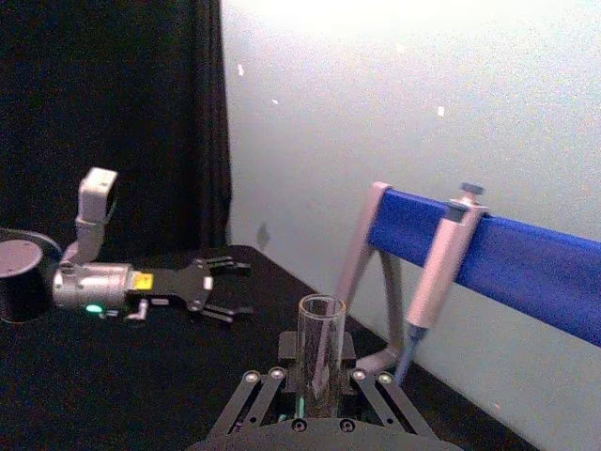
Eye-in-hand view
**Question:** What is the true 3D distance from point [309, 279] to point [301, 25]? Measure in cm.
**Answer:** ~50.8 centimeters

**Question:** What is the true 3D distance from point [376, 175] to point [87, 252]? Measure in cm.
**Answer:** ~41.8 centimeters

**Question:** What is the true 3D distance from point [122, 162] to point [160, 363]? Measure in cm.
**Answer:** ~61.9 centimeters

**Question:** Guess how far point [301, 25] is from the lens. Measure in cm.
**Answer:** ~70.7 centimeters

